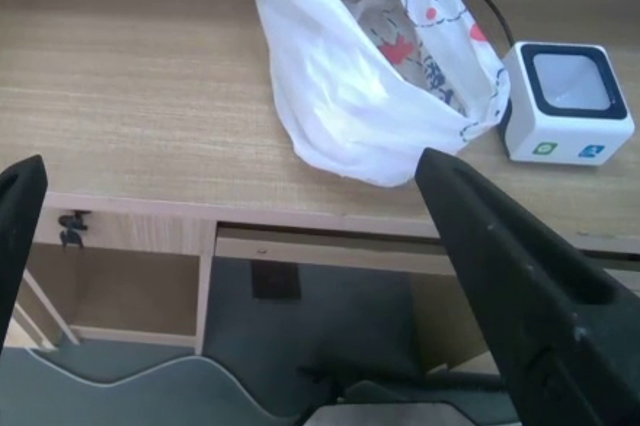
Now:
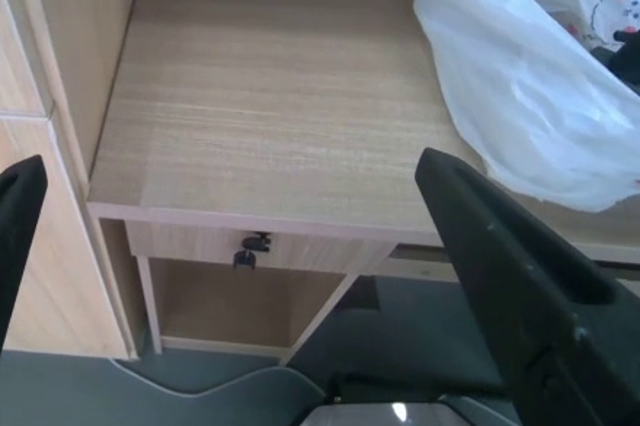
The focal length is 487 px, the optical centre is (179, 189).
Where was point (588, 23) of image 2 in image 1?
[403, 6]
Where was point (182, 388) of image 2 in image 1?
[97, 378]
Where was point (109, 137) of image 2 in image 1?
out of view
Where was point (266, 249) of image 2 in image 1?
[85, 227]
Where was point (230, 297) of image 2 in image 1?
[142, 286]
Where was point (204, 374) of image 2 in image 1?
[120, 363]
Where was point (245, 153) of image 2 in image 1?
[61, 133]
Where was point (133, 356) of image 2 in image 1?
[47, 346]
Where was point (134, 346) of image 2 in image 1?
[44, 336]
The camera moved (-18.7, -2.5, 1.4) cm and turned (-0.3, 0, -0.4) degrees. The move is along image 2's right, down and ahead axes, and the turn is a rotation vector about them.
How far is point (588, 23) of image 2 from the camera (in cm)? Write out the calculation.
Match in image 1: (403, 6)
Lens distortion: too large to triangulate
Estimated depth ≈ 50.5 cm
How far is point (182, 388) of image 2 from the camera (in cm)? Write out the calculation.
Match in image 1: (97, 378)
Lens distortion: small
With the camera's turn undone = (97, 378) rotated by (0.3, 0, 0.4) degrees = (96, 374)
Shift in x = 96 - 182 = -86 px
Pixels from centre = 96 - 179 = -83 px
Depth = (focal length × move right - pixels from centre × move ahead) / shift = (487 × (-18.7) - (-83) × 1.4) / (-86) = (-9106.9 - (-116.2)) / (-86) = -8990.7 / (-86) = 104.5 cm
